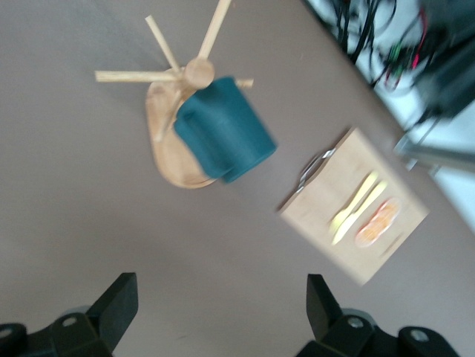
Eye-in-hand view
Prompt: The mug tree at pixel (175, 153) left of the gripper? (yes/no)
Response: Yes.

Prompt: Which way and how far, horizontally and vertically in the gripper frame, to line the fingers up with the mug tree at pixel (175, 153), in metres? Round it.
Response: left: 0.11; up: 0.08

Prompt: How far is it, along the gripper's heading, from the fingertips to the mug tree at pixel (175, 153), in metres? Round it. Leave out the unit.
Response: 0.37

